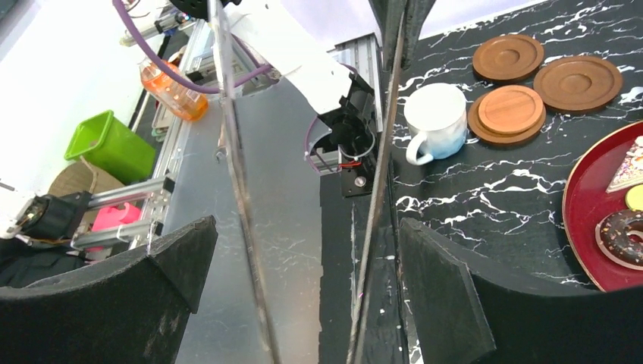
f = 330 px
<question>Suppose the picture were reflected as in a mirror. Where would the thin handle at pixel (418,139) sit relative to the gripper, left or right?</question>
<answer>left</answer>
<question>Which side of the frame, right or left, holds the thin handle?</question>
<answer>right</answer>
